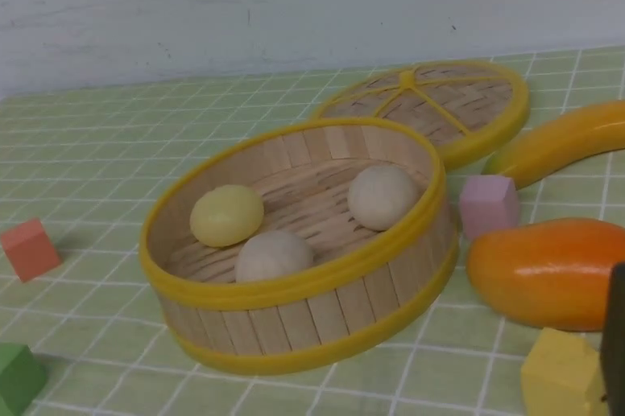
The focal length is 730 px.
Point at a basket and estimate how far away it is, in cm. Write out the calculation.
Pixel: (276, 326)
Opposite edges: (160, 302), (445, 191)
Apparent span = √((445 - 160)² + (302 - 191)²) = 306 px
Real span ≈ 20.2 cm
Depth = focal length · real span / apparent span = 730 · 20.2 / 306 = 48.2 cm
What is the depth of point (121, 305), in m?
0.579
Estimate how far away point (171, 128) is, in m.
0.884
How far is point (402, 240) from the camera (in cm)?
45.9
